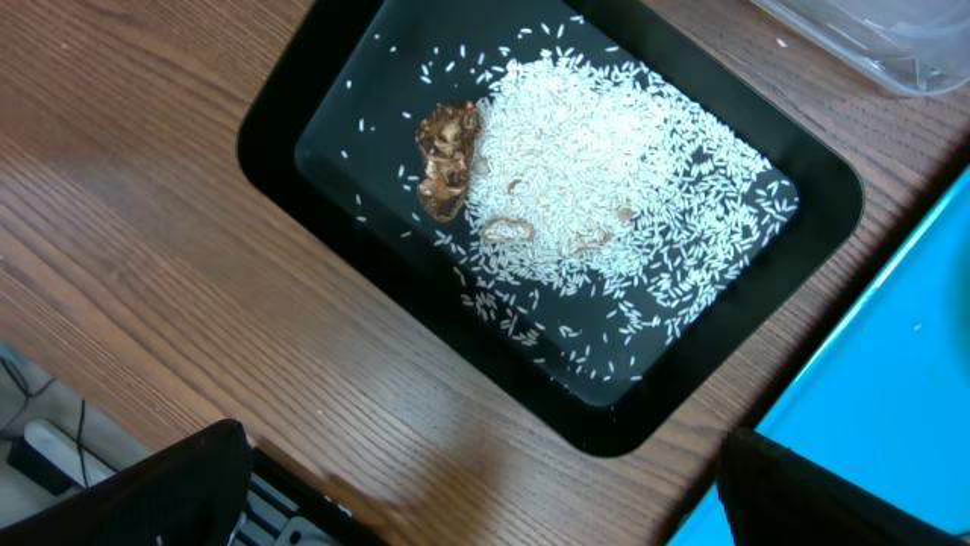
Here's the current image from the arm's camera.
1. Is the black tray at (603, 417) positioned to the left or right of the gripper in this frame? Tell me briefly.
I'm going with right.
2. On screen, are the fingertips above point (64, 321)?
No.
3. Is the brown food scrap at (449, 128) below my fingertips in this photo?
No.
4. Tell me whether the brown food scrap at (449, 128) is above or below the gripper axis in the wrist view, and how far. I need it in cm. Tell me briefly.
2.8 cm up in the tool frame.
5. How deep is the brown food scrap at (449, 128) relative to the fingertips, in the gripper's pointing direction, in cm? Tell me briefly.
18.9 cm.
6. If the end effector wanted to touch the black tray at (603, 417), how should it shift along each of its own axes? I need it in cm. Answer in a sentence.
It's 6.9 cm to the right, 12.9 cm down and 15.0 cm forward.
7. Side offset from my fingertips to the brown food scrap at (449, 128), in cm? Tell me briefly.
1.9 cm to the left, approximately.
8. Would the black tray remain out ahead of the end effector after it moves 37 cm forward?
no
